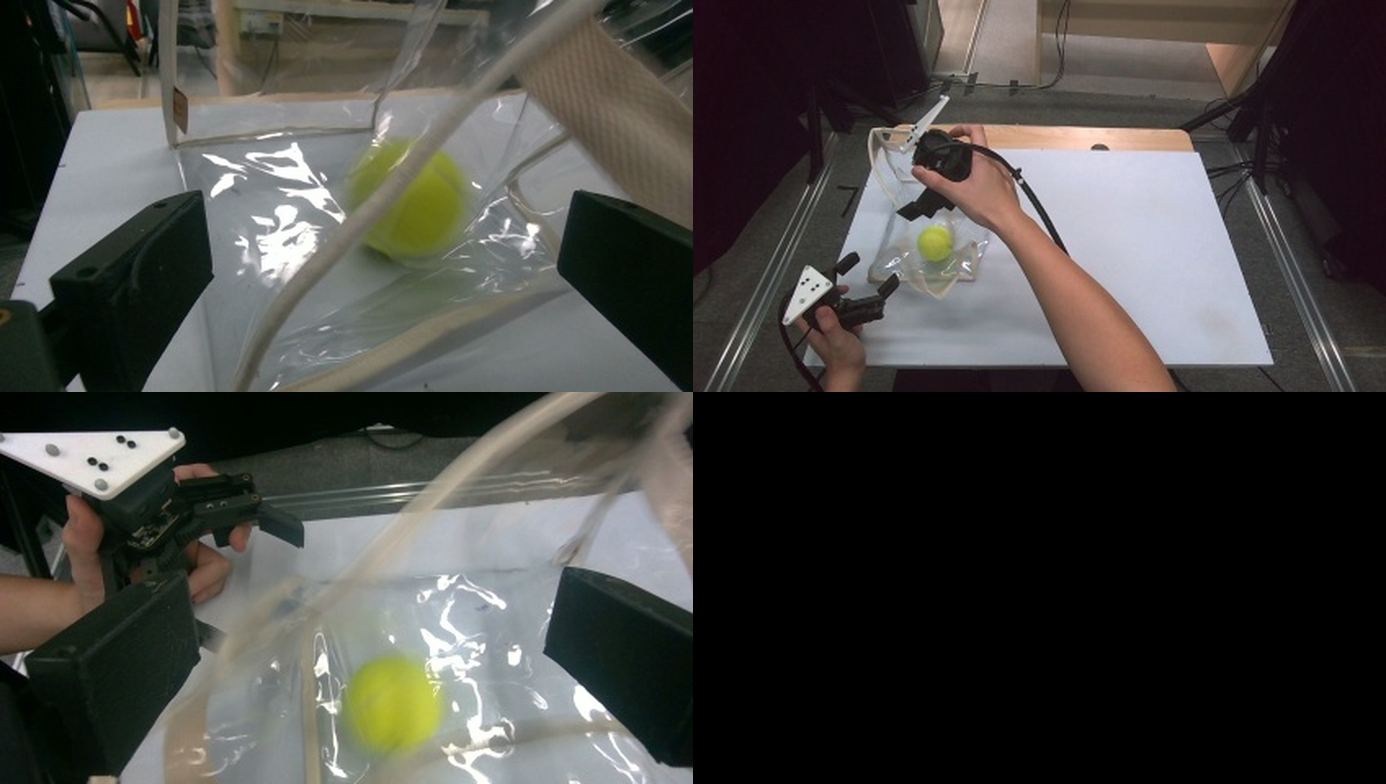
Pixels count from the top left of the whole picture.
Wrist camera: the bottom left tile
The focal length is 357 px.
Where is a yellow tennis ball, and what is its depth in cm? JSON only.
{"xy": [393, 703], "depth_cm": 27.5}
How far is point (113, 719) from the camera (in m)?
0.060
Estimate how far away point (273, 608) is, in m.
0.328
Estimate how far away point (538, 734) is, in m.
0.261
